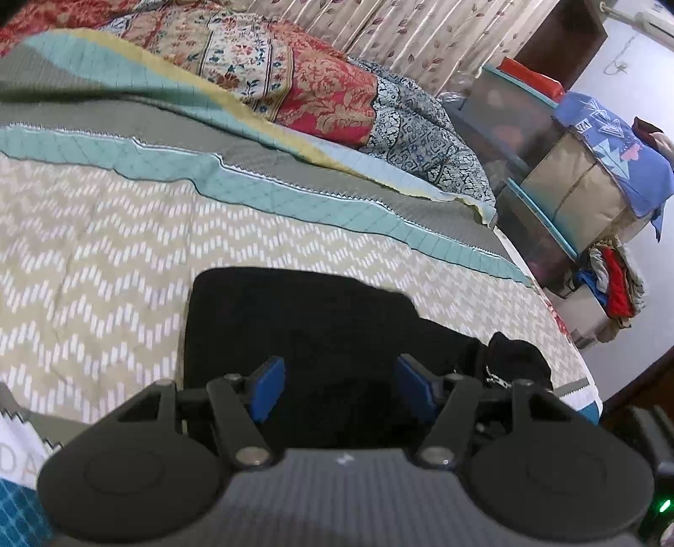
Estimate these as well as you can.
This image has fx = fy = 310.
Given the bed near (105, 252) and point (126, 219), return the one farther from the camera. Point (126, 219)
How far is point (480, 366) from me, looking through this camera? ~12.3 inches
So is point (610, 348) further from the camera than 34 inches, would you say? Yes
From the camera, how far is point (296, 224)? ~15.2 inches
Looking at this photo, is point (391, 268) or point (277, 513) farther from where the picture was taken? Point (391, 268)
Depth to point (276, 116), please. ~21.1 inches
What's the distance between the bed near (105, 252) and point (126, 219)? ~2.0 inches
